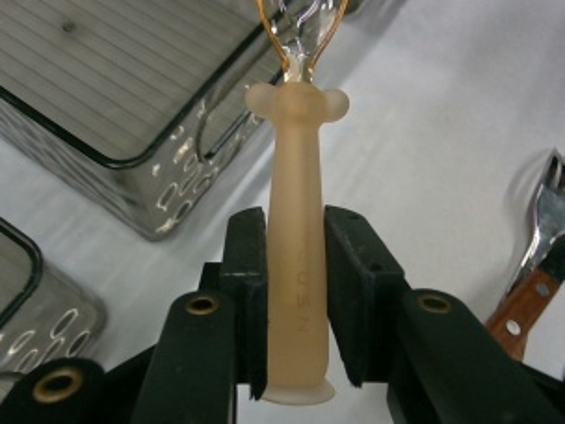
The utensil at (296, 250) — depth? A rough figure will do.

0.08 metres

Which has the lower depth value, the spot at pixel (142, 66) or the spot at pixel (316, 363)?

the spot at pixel (316, 363)

Does the spot at pixel (528, 58) sit beyond the 0.2 metres mark from the camera? (yes/no)

yes

What's the z-distance of the spot at pixel (108, 19) from the camera? A rough figure will do.

0.24 metres

Who's farther from the camera here, the spot at pixel (448, 132) or the spot at pixel (175, 291)?

the spot at pixel (448, 132)

how far away is the spot at pixel (370, 361) from the camera in this shot
A rough figure will do.

0.07 metres

